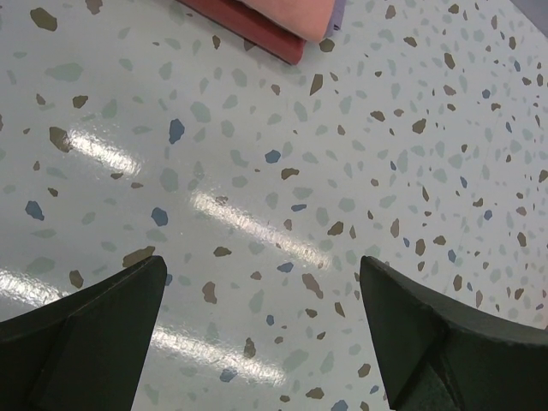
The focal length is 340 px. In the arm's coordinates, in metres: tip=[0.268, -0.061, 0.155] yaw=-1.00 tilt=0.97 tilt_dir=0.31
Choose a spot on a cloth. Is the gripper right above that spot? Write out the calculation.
Cloth: at (233, 14)
Spot straight below the gripper: (206, 250)
Gap right in the image: about 0.013 m
Gap up in the image: about 0.202 m
Image right, in the arm's axes = (cos(yaw), sin(yaw)) = (cos(-1.00), sin(-1.00)) = (0.540, -0.841)
Image up, in the arm's axes = (-sin(yaw), cos(yaw)) = (0.841, 0.540)
Move = gap right * image right + gap up * image up = 0.013 * (0.540, -0.841) + 0.202 * (0.841, 0.540) = (0.177, 0.098) m
Goal = tip + move = (0.268, -0.061) + (0.177, 0.098) = (0.445, 0.037) m
Length of the move = sqrt(0.177^2 + 0.098^2) = 0.202 m
Lined up (within 0.02 m)? 0.202 >= 0.02, so no
